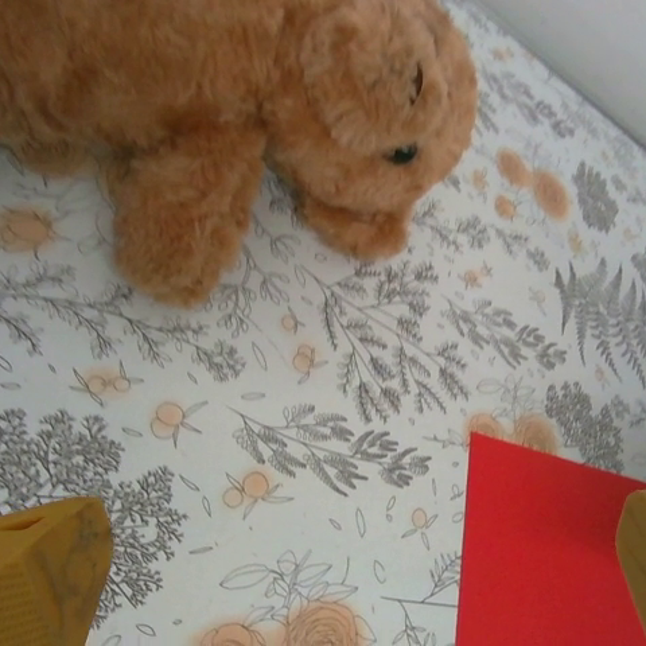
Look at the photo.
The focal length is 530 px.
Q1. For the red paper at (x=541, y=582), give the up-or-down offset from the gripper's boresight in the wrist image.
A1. 192 mm down

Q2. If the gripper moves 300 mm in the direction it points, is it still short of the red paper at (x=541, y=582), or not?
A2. No

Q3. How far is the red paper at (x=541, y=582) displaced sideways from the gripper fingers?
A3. 105 mm to the right

